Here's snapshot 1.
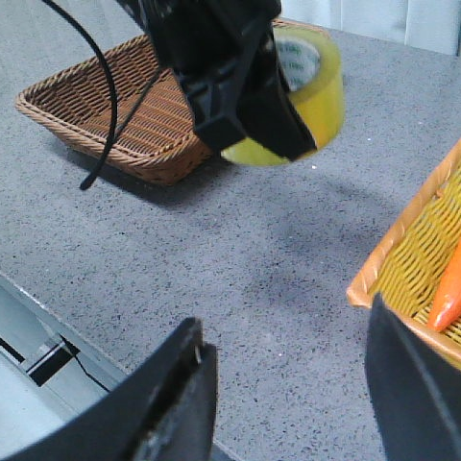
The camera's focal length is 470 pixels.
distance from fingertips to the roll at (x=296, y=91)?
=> I estimate 23.7 cm.
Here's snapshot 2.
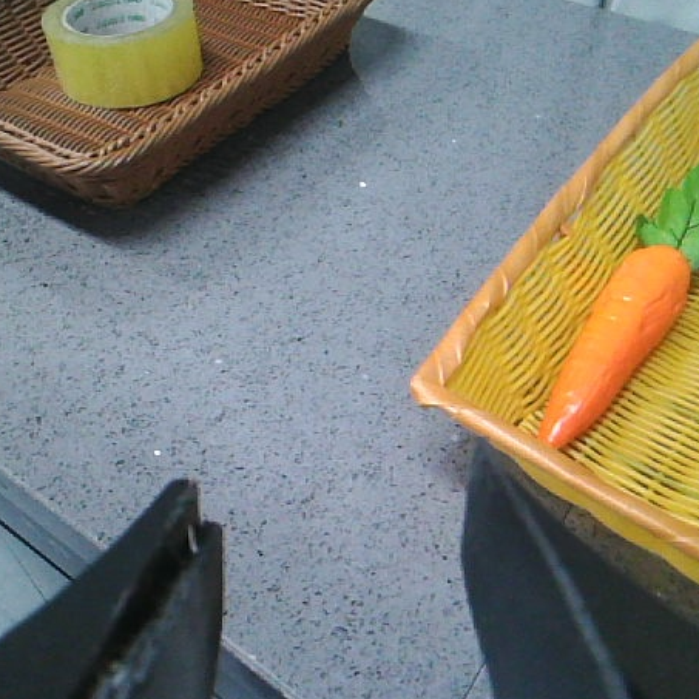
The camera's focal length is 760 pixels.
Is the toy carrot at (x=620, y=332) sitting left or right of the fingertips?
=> Right, that's it.
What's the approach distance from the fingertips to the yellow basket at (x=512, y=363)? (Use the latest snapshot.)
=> Around 23.2 cm forward.
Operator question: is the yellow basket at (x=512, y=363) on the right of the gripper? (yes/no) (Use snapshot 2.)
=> Yes.
